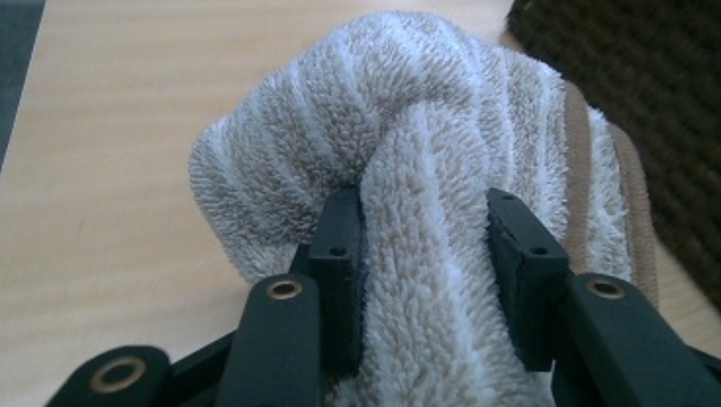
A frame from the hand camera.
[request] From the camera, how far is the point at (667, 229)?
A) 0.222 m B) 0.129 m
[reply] A)
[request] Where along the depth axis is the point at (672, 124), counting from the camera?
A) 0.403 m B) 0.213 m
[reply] B)
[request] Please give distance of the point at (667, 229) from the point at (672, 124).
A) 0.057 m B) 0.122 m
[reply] A)
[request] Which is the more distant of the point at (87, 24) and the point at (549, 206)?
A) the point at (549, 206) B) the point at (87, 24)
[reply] B)
